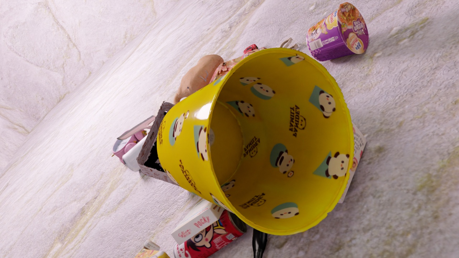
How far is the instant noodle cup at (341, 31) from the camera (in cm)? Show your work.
Opposite edges: (306, 34), (368, 34)
True size ≈ 13.7 cm
Size in pixels = 368 − 306 = 62 px
Focal length ≈ 330 px
Distance from the camera = focal length × true size ÷ size in pixels = 330 × 13.7 ÷ 62 = 72.9 cm
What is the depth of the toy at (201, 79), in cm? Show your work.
Opposite edges: (219, 55), (174, 103)
True size ≈ 21.8 cm
Size in pixels = √((219 − 174)² + (103 − 55)²) = 66 px
Distance from the camera = focal length × true size ÷ size in pixels = 330 × 21.8 ÷ 66 = 109.0 cm
